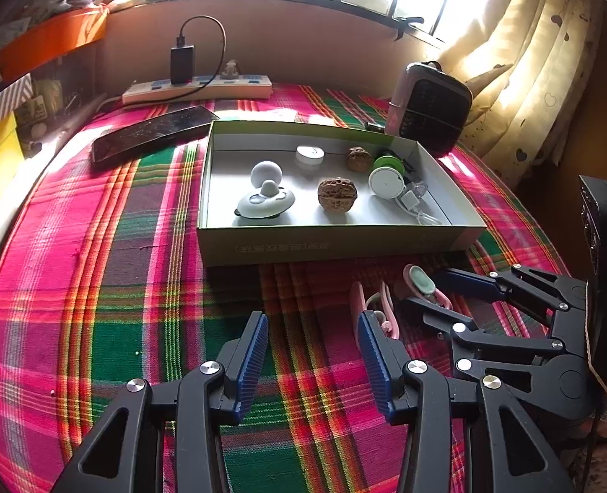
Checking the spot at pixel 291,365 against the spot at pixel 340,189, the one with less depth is the spot at pixel 291,365.
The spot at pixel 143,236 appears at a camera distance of 16.4 cm.
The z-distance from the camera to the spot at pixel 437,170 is 25.4 cm.
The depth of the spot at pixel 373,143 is 27.3 cm.
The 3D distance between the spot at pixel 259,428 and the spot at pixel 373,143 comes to 28.7 cm.
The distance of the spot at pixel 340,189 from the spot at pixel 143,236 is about 15.3 cm.
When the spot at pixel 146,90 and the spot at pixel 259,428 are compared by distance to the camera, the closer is the spot at pixel 259,428.
